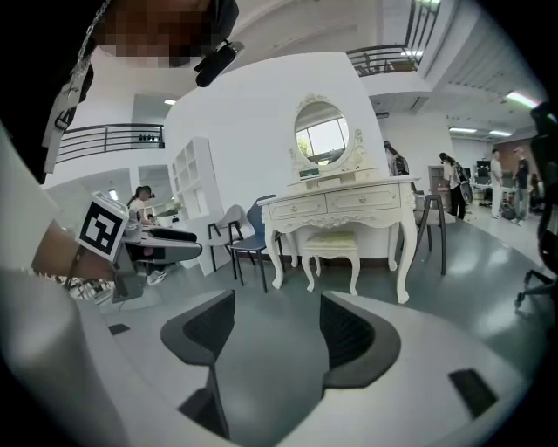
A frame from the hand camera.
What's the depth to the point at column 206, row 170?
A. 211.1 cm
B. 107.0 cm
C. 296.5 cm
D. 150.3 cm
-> D
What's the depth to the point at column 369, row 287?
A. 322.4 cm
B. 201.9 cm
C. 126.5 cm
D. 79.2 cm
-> D
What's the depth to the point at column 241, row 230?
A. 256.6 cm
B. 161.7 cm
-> B
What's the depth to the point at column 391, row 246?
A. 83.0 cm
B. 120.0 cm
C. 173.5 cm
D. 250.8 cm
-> A
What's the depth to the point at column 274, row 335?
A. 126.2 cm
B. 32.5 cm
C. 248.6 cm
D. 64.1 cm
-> D
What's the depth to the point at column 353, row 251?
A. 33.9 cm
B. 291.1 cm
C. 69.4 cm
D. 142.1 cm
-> C
